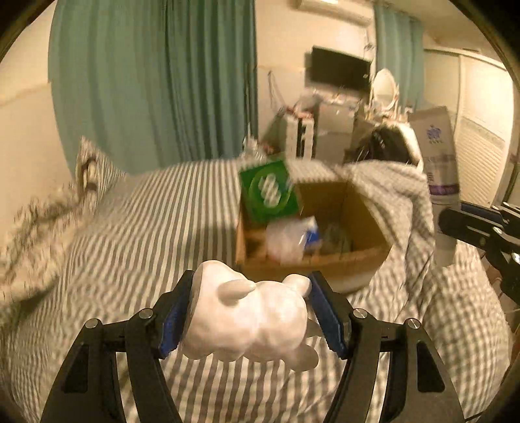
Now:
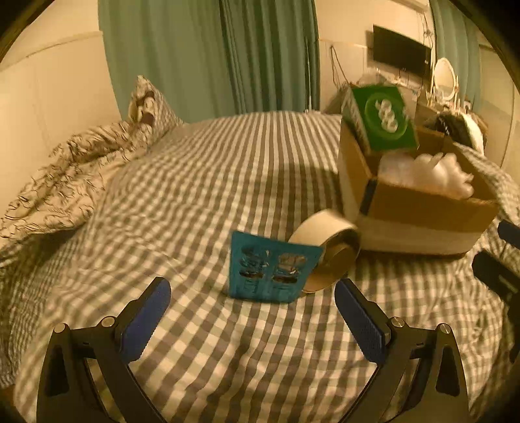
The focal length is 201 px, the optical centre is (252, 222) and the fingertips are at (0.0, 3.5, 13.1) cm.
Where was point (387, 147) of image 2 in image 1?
[273, 216]
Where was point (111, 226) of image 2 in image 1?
[78, 293]
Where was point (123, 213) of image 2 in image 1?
[85, 281]
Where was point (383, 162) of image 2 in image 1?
[267, 231]
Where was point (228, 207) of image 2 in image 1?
[158, 270]
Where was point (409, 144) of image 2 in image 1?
[293, 211]
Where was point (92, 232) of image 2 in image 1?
[65, 298]
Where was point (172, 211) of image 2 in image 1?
[119, 276]
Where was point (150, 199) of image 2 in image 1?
[102, 267]
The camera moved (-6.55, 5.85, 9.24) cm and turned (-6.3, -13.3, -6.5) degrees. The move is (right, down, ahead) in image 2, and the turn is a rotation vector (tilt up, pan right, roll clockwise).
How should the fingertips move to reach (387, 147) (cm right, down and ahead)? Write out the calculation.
Same point in image 1: (273, 216)
Lens distortion: too large to triangulate
Estimated depth ≈ 18.7 cm
Right of the camera ≈ 16.1 cm
Down from the camera ≈ -8.9 cm
From the fingertips = (right, down, depth) − fingertips = (16.1, -8.9, 18.7) − (0.0, 3.5, 13.1) = (16.1, -12.4, 5.6) cm
Between the fingers? no
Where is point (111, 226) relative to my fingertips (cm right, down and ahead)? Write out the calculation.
Same point in image 1: (78, 293)
Lens distortion: too large to triangulate
Estimated depth ≈ 22.5 cm
Right of the camera ≈ -19.1 cm
Down from the camera ≈ 0.5 cm
From the fingertips = (right, down, depth) − fingertips = (-19.1, 0.5, 22.5) − (0.0, 3.5, 13.1) = (-19.1, -3.0, 9.4) cm
Between the fingers? no
